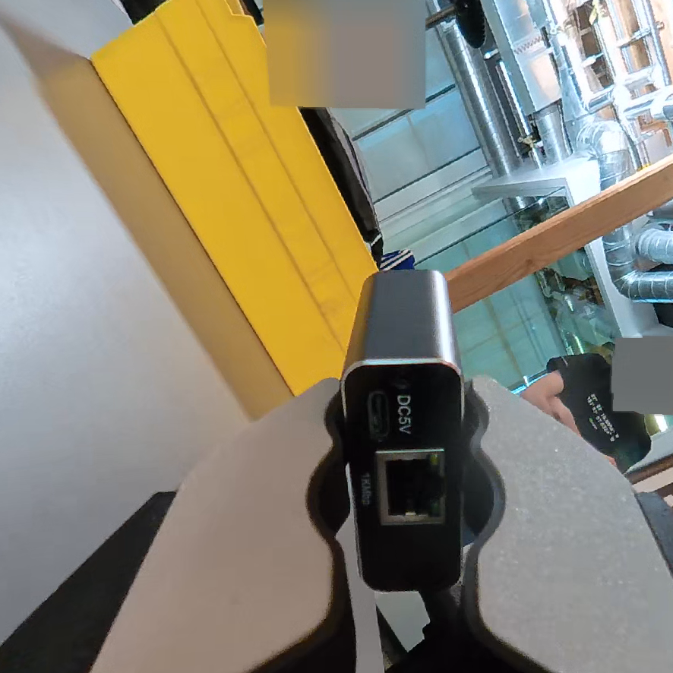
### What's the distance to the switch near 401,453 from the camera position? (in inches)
About 4.4 in from the camera.

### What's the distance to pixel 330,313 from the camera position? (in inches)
About 18.1 in from the camera.

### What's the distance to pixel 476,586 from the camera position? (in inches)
About 2.8 in from the camera.

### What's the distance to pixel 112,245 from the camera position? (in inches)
About 11.3 in from the camera.

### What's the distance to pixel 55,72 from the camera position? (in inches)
About 13.9 in from the camera.

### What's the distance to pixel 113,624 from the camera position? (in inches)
About 2.9 in from the camera.

